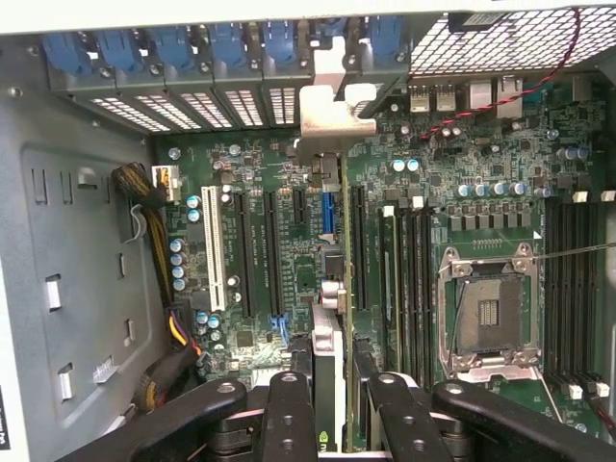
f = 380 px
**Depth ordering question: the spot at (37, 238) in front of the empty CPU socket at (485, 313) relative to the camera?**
yep

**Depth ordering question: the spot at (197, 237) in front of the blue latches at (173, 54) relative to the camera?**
nope

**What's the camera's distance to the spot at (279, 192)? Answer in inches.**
10.5 inches

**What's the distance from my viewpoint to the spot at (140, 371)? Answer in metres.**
0.226 metres

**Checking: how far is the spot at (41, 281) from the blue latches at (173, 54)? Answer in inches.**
4.0 inches

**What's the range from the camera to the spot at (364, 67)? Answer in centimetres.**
15.8 centimetres

